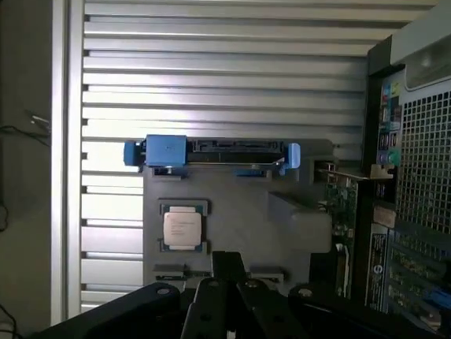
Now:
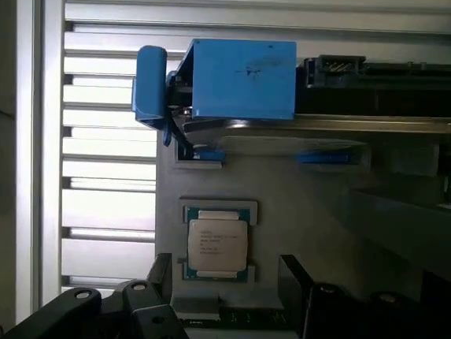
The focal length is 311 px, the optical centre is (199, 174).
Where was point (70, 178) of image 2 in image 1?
[86, 186]
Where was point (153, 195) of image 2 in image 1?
[142, 197]
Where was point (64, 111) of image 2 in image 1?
[83, 142]
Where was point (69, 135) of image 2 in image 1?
[86, 158]
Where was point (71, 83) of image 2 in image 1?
[87, 124]
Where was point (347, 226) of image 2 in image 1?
[267, 216]
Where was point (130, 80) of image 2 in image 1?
[126, 122]
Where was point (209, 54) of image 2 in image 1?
[153, 140]
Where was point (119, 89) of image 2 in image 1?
[119, 128]
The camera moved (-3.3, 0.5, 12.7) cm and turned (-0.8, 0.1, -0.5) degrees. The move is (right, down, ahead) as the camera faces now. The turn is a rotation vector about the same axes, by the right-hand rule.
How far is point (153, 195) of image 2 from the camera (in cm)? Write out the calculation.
Same point in image 1: (142, 197)
Lens distortion: small
Without the rotation = (142, 197) rotated by (0.8, -0.1, 0.5) degrees = (141, 192)
Disparity in x = 141 - 153 = -12 px
Pixels from centre = 141 - 199 = -58 px
Depth = (focal length · move right - pixels from centre · move ahead) / disparity = (311 · (-3.3) - (-58) · 12.7) / (-12) = (-1026.3 - (-736.6)) / (-12) = -289.7 / (-12) = 24.1 cm
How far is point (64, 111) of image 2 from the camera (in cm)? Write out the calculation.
Same point in image 1: (83, 142)
Lens distortion: small
Without the rotation = (83, 142) rotated by (0.8, -0.1, 0.5) degrees = (83, 137)
Disparity in y = 137 - 111 = 26 px
Pixels from centre = 137 - 174 = -37 px
Depth = (focal length · move down - pixels from centre · move ahead) / disparity = (311 · 0.5 - (-37) · 12.7) / 26 = (155.5 - (-469.9)) / 26 = 625.4 / 26 = 24.1 cm
